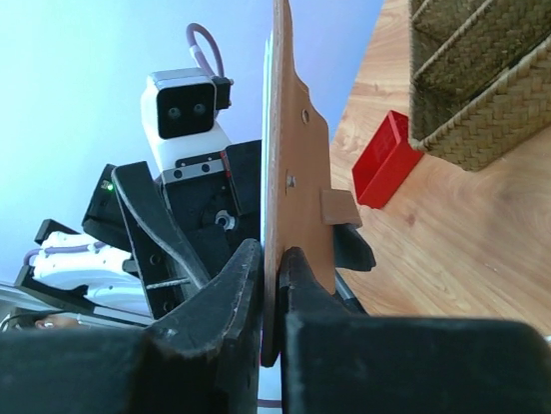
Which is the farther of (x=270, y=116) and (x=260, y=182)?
(x=260, y=182)

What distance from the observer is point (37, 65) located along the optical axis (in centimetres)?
72.2

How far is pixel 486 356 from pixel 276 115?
0.323ft

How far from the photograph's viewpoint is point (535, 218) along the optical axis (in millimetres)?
292

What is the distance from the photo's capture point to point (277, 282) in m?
0.108

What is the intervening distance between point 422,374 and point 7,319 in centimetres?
97.6

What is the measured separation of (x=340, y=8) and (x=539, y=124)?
55.0 centimetres

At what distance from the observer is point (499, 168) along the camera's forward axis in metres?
0.338

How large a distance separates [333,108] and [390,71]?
203mm

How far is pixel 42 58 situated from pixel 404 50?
586mm

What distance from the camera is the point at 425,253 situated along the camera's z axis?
1.324 feet

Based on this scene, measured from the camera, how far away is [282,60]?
4.84 inches

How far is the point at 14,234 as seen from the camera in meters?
0.792

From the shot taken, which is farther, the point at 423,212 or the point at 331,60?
the point at 331,60

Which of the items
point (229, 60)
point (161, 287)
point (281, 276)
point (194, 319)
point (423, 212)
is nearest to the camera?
point (194, 319)

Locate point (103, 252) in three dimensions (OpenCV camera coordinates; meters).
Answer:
(-0.187, 0.049, 0.473)

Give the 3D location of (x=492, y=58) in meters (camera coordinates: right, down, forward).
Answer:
(0.186, -0.127, 0.355)

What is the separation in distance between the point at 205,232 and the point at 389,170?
10.19 inches

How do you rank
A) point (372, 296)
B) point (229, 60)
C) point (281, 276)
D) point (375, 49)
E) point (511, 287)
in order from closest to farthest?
point (281, 276) < point (511, 287) < point (372, 296) < point (375, 49) < point (229, 60)

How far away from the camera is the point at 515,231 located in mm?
306

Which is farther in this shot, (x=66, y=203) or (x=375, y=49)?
(x=66, y=203)

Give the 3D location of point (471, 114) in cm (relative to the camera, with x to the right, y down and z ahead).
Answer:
(14.2, -6.7, 30.1)

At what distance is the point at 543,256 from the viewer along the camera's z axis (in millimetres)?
277
